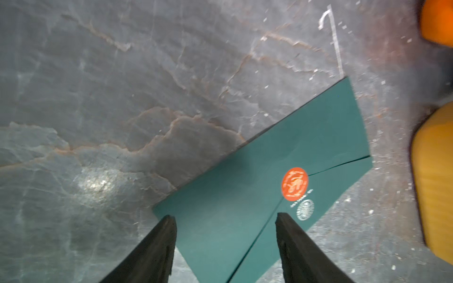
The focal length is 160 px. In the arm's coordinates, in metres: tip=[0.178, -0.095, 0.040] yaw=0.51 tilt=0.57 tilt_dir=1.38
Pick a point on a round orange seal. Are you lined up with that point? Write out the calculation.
Round orange seal: pixel (295, 183)
Spot straight below the gripper: (210, 202)
Error right in the image ≈ 0.085 m
Error up in the image ≈ 0.004 m
Image right, in the arm's axes = (cos(yaw), sin(yaw)) = (cos(0.51), sin(0.51)) = (0.873, 0.488)
Image up, in the arm's axes = (-sin(yaw), cos(yaw)) = (-0.488, 0.873)
Move = error right × image right + error up × image up = 0.085 × (0.873, 0.488) + 0.004 × (-0.488, 0.873) = (0.072, 0.045) m
New position = tip + move = (0.178, -0.095) + (0.072, 0.045) = (0.250, -0.050) m
Length of the move = √(0.072² + 0.045²) = 0.085 m
Lined up (within 0.02 m)? 0.085 ≥ 0.02, so no
